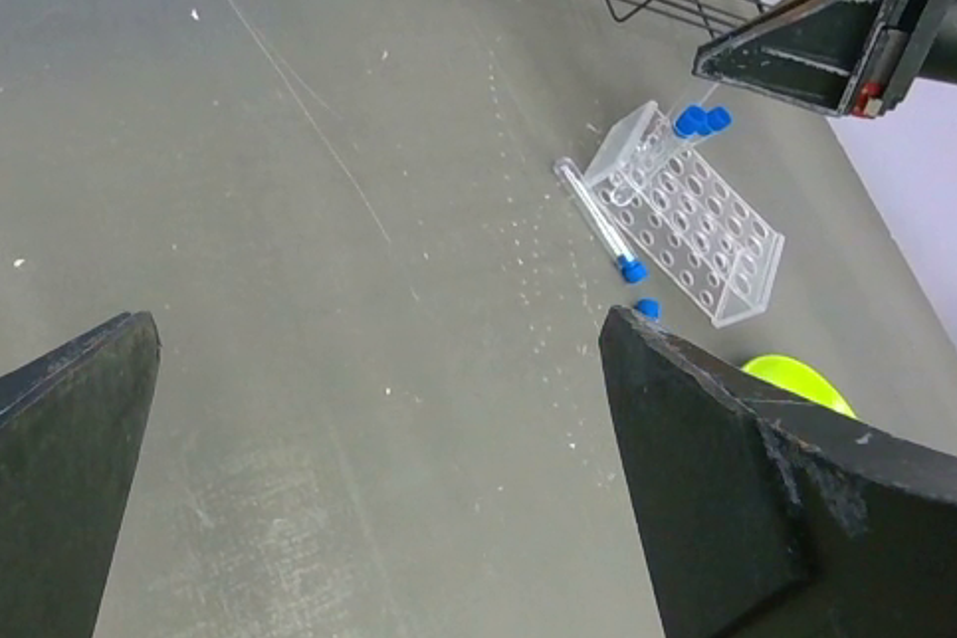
What is the Euclidean distance from the gripper fingertips to the blue cap near <631, 268> (meters)?
0.356m

